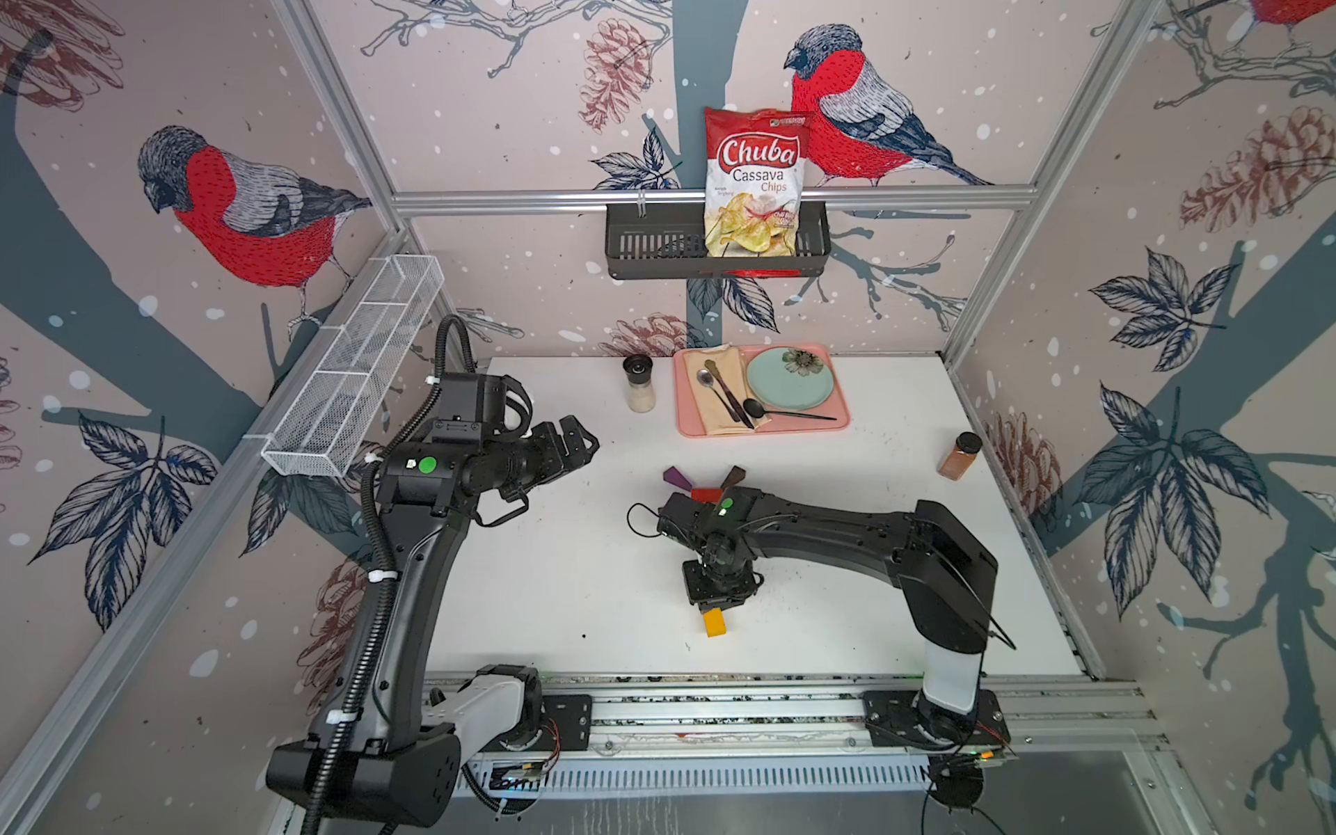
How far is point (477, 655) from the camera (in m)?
0.809
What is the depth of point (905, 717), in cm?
74.5
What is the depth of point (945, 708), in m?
0.627
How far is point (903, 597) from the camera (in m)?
0.480
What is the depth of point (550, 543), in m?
0.937
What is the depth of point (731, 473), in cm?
99.5
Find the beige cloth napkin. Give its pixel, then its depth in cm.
(715, 417), 110.6 cm
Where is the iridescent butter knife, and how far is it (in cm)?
(745, 419), 110.4 cm
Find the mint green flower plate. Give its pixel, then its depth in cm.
(777, 378), 117.4 cm
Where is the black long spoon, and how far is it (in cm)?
(753, 407), 110.8 cm
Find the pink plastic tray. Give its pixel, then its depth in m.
(737, 390), 1.153 m
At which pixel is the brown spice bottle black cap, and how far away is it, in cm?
(955, 465), 97.6 cm
